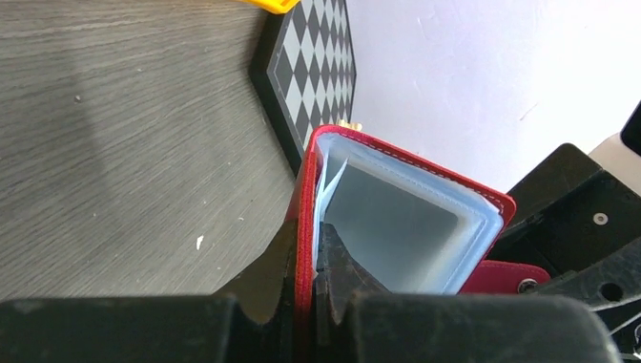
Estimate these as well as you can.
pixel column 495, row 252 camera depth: 20.4 centimeters
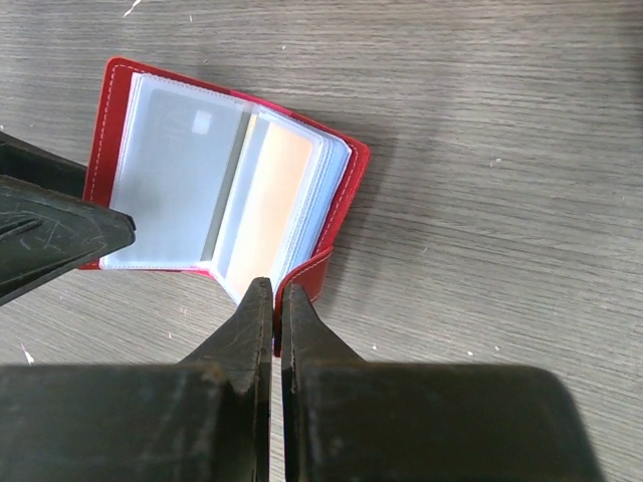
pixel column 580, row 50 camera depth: 16.9 centimeters
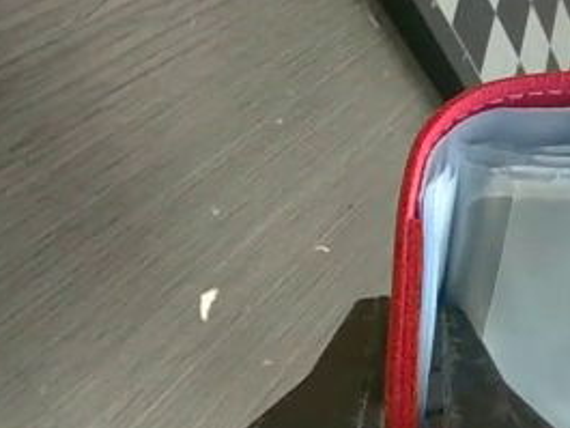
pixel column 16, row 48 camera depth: 22.4 centimeters
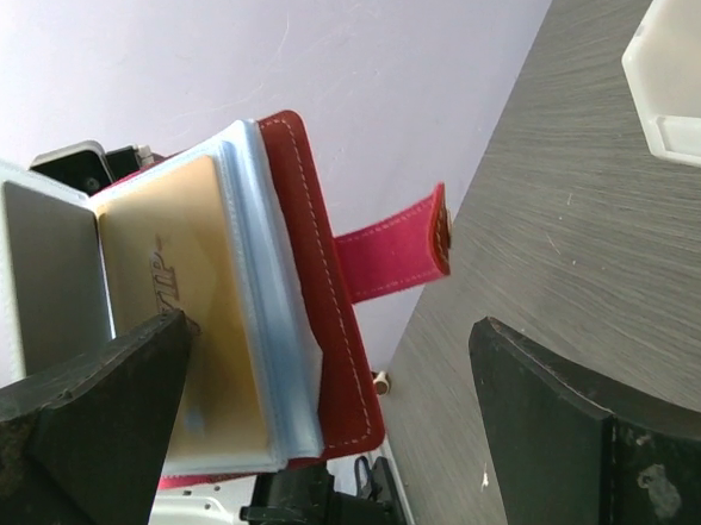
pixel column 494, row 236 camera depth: 56.2 centimeters
